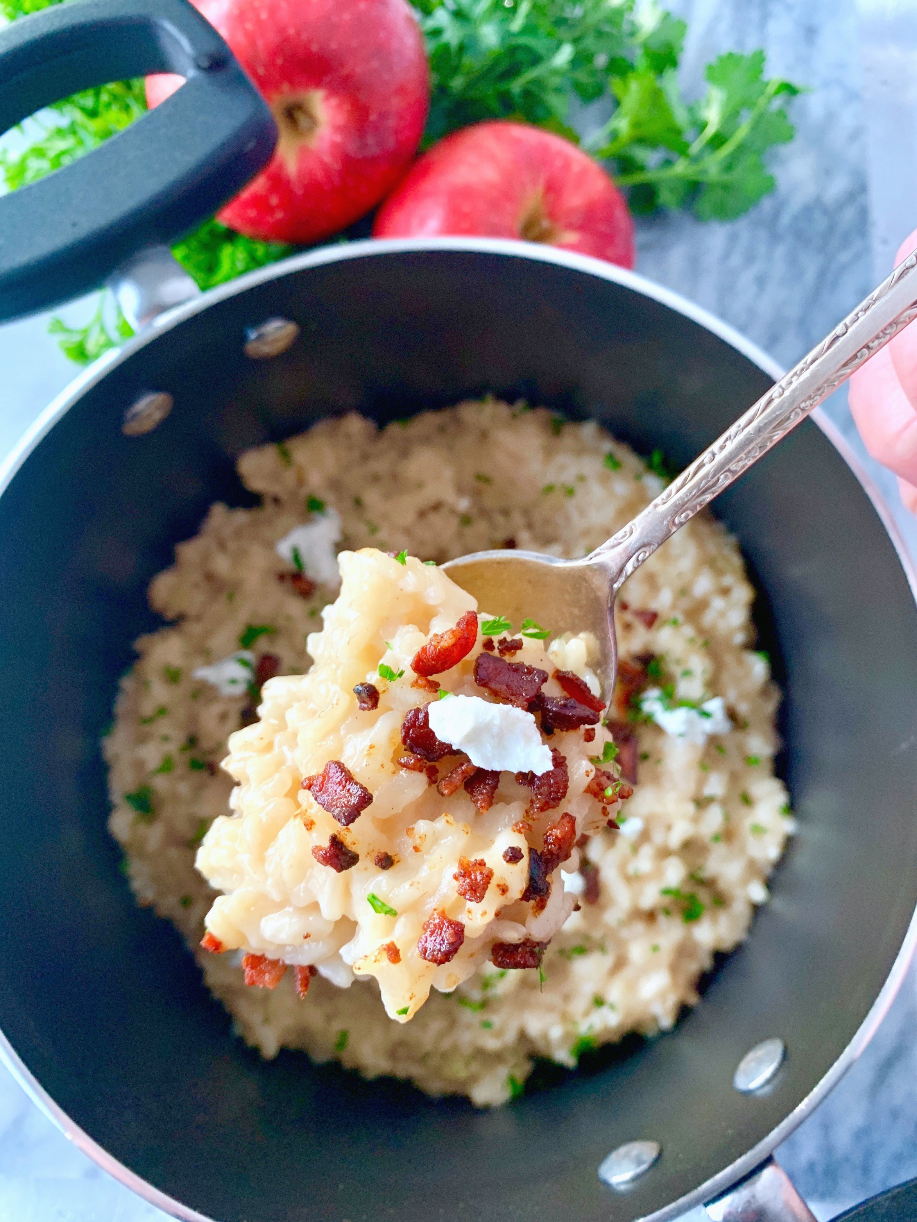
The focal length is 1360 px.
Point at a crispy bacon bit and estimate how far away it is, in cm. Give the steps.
Pixel: (509, 678)
Endpoints: (475, 667), (541, 689)
Size in pixels = √((541 − 475)² + (689 − 667)²) = 70 px
True size ≈ 1.4 cm
Distance from the camera = focal length × true size ÷ size in pixels = 1360 × 1.4 ÷ 70 = 27.2 cm
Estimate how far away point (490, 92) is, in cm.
36.7
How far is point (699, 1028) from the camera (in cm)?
34.2
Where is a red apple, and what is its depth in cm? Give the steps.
Pixel: (513, 194)
Endpoints: (402, 182), (627, 209)
Size in pixels = √((627 − 402)² + (209 − 182)²) = 227 px
True size ≈ 5.8 cm
Distance from the camera = focal length × true size ÷ size in pixels = 1360 × 5.8 ÷ 227 = 34.7 cm
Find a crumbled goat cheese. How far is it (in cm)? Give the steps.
Pixel: (490, 733)
Endpoints: (427, 706), (550, 760)
Size in pixels = √((550 − 427)² + (760 − 706)²) = 134 px
True size ≈ 2.5 cm
Distance from the camera = focal length × true size ÷ size in pixels = 1360 × 2.5 ÷ 134 = 25.4 cm
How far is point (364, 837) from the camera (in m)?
0.265
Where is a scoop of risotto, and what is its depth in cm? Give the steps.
Pixel: (410, 793)
Endpoints: (274, 984), (527, 621)
Size in pixels = √((527 − 274)² + (984 − 621)²) = 442 px
True size ≈ 8.7 cm
Distance from the camera = focal length × true size ÷ size in pixels = 1360 × 8.7 ÷ 442 = 26.8 cm
